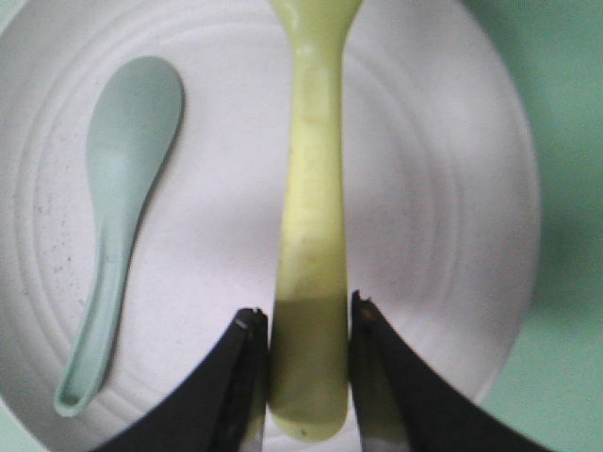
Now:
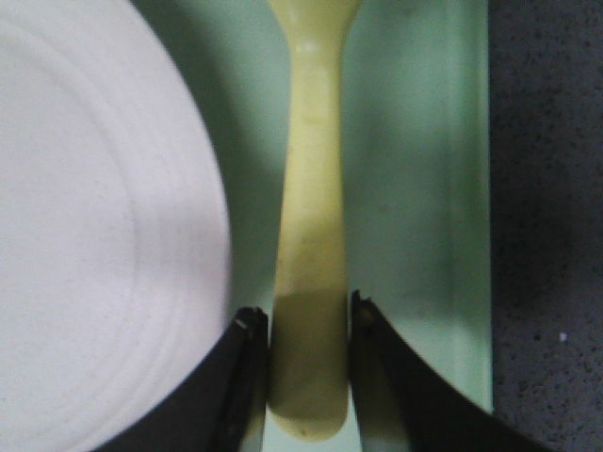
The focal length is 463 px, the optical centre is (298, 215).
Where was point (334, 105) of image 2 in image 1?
moved
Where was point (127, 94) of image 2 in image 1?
[439, 105]
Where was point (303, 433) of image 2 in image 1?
moved
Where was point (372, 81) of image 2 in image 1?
out of view
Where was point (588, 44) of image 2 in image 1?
out of view
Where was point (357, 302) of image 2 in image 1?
on the gripper
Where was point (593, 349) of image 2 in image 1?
out of view
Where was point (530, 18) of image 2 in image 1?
out of view
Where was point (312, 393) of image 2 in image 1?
moved
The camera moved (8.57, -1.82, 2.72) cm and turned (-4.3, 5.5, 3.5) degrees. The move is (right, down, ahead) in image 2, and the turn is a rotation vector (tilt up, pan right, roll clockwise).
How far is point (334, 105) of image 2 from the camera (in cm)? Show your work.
Same point in image 1: it moved, so can't triangulate
Depth ≈ 10.8 cm
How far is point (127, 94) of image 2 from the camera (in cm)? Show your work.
Same point in image 1: (439, 105)
Lens distortion: small
Without the rotation = (439, 105) rotated by (4.3, -5.5, -3.5) degrees = (386, 64)
Parallax in x = 386 − 127 = 259 px
Pixels from centre = 386 − 298 = 88 px
Depth = (focal length × move right − pixels from centre × move ahead) / parallax = (463 × 8.57 − 88 × 2.72) / 259 = (3967.91 − 239.36) / 259 = 3728.55 / 259 = 14.4 cm
